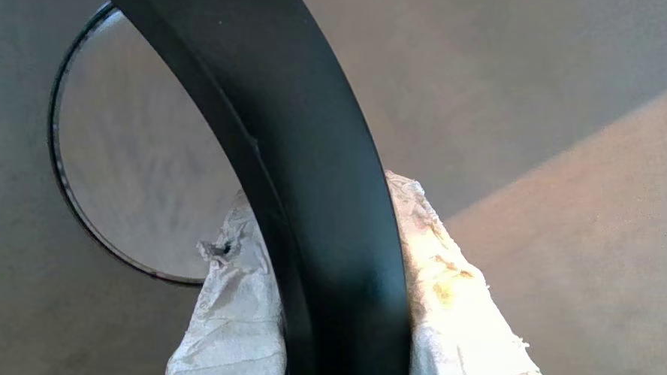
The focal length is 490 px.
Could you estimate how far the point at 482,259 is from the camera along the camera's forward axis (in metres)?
0.64

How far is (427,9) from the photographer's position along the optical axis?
0.60 metres

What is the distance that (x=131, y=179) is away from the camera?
0.53 meters

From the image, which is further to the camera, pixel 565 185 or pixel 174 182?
pixel 565 185

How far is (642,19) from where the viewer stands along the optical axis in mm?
662

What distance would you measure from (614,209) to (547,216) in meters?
0.10

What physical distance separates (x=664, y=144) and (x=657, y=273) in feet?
0.60

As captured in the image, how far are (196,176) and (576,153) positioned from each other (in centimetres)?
48.3

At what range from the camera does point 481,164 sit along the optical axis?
0.63m

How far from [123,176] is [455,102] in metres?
0.40

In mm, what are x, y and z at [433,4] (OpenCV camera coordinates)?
(115, -215, 598)

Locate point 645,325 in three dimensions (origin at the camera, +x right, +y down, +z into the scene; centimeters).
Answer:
(44.9, 20.1, 73.0)

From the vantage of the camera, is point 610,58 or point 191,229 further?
point 610,58

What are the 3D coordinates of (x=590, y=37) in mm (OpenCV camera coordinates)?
(318, -187, 647)

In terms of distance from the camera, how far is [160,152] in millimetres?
531

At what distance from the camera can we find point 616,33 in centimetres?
65.5

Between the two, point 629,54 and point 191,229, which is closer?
point 191,229

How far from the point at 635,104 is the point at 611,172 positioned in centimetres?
9.1

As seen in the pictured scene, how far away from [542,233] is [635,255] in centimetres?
15.5

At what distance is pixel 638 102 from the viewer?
67.3cm

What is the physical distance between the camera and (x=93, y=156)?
50.9 cm
